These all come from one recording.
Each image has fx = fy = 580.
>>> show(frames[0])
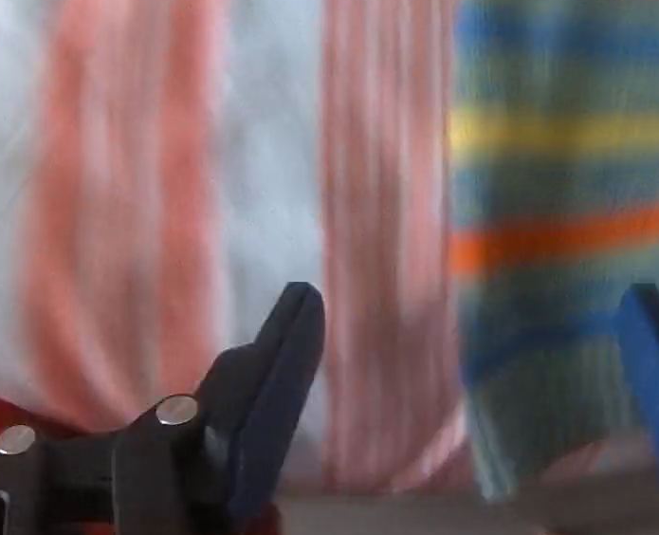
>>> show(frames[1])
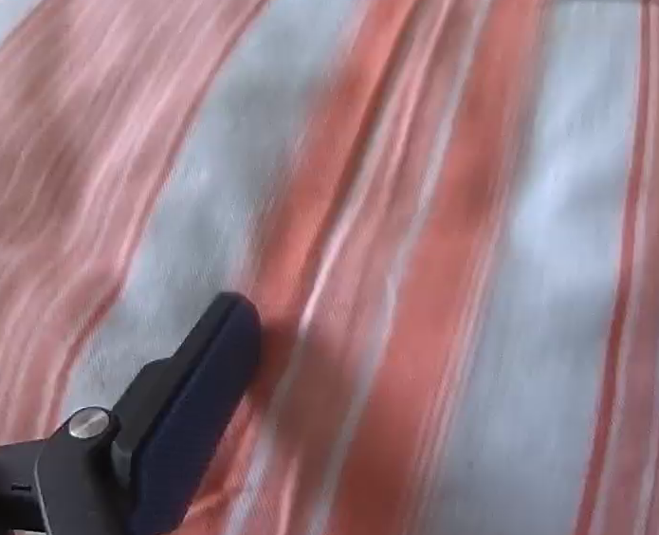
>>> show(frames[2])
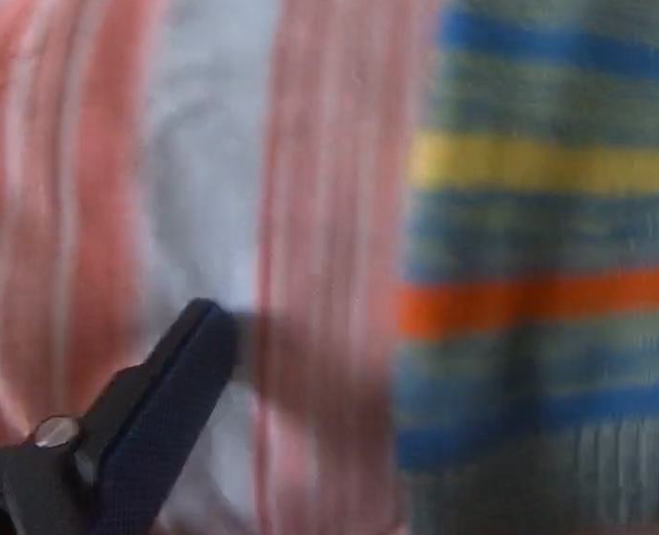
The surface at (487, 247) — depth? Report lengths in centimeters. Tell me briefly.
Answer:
Maybe 9.7 centimetres.
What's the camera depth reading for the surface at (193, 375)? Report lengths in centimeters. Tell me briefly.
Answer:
The camera is 9.4 centimetres from the surface at (193, 375).
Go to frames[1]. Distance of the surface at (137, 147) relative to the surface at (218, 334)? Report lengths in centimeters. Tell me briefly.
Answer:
Close to 6.1 centimetres.
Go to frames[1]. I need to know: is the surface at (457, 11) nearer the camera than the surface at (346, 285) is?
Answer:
no
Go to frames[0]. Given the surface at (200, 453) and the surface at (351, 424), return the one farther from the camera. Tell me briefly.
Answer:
The surface at (351, 424), it's more distant.
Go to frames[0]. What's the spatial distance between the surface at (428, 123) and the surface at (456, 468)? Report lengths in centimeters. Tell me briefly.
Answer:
~8.4 centimetres
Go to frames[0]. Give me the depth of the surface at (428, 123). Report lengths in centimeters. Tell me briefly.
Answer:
13.0 centimetres.
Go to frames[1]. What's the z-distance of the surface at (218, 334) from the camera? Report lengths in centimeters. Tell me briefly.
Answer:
The surface at (218, 334) sits about 10.0 centimetres away.
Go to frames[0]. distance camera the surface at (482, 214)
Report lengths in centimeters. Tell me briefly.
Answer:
Maybe 13.0 centimetres.
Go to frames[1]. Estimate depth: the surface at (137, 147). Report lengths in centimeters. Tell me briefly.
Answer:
Its depth is about 13.7 centimetres.
